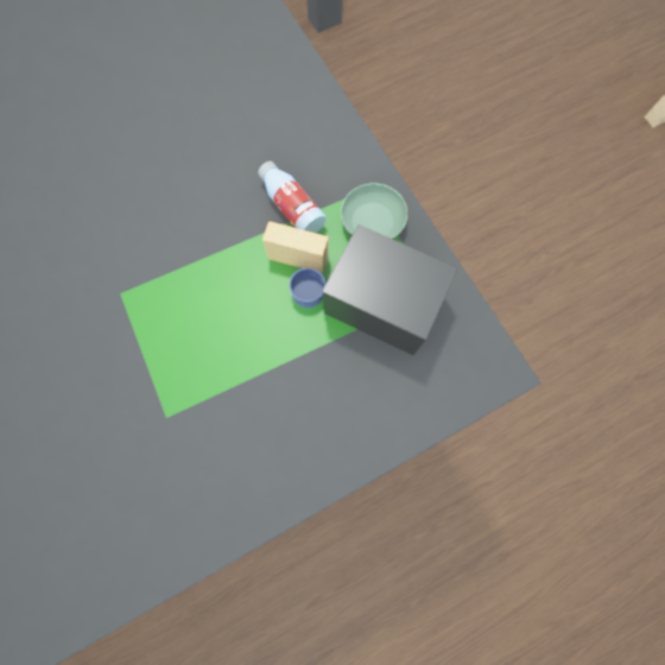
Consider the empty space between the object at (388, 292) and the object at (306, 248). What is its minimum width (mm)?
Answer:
30 millimeters.
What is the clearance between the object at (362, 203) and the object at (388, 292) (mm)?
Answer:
13 millimeters.
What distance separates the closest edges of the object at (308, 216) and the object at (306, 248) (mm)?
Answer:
13 millimeters.
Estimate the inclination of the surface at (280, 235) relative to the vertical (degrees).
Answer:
90°.
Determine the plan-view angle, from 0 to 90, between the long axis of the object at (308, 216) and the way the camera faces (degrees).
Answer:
37°.
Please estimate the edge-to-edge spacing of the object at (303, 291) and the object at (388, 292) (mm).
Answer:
10 millimeters.
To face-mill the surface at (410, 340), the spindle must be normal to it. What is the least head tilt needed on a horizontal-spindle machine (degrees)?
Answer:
0°.
